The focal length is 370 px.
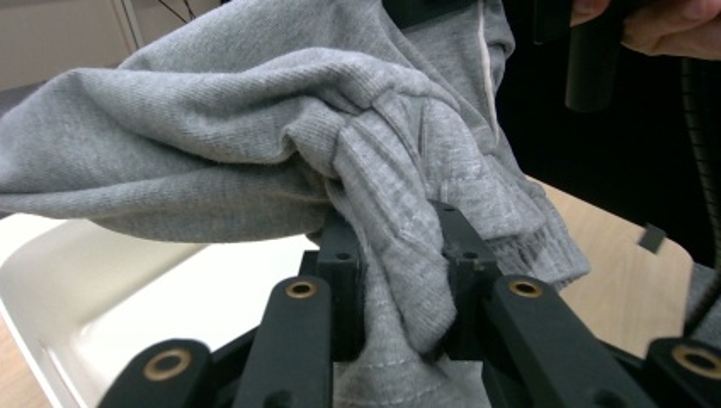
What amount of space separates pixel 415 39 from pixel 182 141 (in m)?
0.094

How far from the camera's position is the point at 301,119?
8.9 cm

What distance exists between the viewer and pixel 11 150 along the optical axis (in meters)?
0.097

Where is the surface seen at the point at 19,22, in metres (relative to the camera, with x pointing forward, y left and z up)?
(1.291, 1.197, 0.637)

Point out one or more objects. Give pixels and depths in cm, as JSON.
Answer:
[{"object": "white tray", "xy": [104, 289], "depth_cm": 31.3}, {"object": "grey garment", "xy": [257, 138], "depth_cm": 9.1}]

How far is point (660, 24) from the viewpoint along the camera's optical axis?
0.198 m

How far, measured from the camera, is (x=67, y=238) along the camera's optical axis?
280 millimetres

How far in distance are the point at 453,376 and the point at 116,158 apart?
0.325ft

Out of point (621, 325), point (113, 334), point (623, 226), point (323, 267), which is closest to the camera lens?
point (323, 267)

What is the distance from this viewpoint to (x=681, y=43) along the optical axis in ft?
0.681

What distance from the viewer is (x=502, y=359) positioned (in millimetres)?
66

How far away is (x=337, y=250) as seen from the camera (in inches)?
3.13

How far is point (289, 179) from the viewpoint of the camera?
98 millimetres

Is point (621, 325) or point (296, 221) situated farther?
point (621, 325)

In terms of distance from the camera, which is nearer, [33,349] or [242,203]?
[242,203]

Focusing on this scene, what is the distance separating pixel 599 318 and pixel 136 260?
0.433 metres

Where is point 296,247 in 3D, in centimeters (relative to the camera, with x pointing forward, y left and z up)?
(38.8, 6.7, -4.5)
